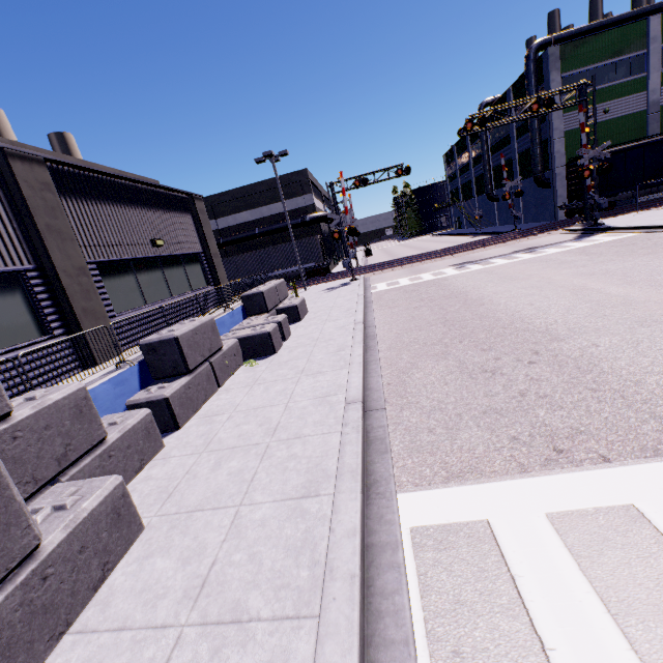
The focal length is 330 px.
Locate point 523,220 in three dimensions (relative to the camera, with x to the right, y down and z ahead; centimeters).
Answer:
(2337, -1354, 4031)

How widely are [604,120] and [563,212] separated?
8.33 metres

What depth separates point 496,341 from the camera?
8.14 m

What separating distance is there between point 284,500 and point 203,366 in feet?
16.4

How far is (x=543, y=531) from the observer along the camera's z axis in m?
3.28

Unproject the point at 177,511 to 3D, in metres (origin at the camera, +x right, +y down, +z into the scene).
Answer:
(-2.06, 2.41, 4.45)

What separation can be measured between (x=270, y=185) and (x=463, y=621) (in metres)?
37.2

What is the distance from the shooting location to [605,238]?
60.4 ft

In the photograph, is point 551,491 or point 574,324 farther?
point 574,324

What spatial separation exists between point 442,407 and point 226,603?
4.22 metres

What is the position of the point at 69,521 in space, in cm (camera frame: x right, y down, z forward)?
(-270, 196, 343)

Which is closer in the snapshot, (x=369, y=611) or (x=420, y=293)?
(x=369, y=611)

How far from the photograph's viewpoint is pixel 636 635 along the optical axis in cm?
238

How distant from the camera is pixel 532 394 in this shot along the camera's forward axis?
221 inches

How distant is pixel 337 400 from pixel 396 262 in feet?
80.2

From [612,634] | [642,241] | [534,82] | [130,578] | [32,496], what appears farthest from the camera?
[534,82]

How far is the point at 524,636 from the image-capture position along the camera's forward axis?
2.53m

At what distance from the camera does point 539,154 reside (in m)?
32.3

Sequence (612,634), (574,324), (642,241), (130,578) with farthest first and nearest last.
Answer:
(642,241), (574,324), (130,578), (612,634)

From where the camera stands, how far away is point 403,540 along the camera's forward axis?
11.6 ft

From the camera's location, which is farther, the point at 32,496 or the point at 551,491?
the point at 32,496

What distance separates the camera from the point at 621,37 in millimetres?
28766

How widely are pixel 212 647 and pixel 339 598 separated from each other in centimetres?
109
